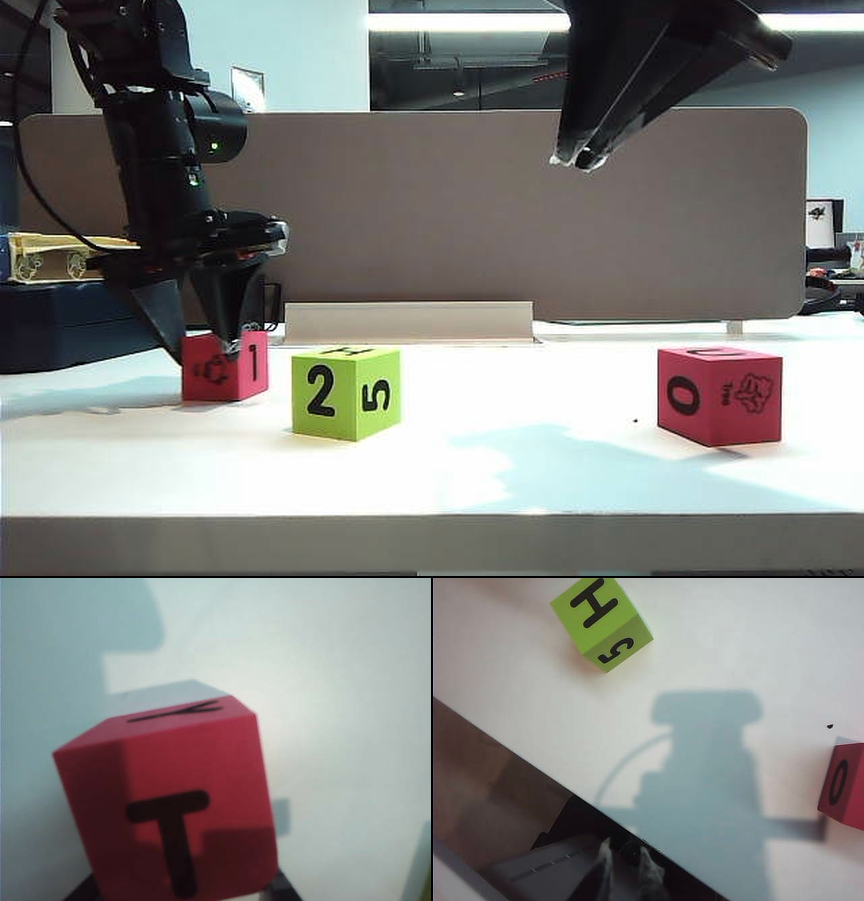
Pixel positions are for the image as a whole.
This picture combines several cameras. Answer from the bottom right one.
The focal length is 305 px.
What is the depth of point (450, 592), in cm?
31.7
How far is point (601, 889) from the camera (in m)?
0.080
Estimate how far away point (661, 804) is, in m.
0.254
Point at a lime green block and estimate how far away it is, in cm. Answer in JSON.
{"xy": [602, 621], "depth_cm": 22.3}
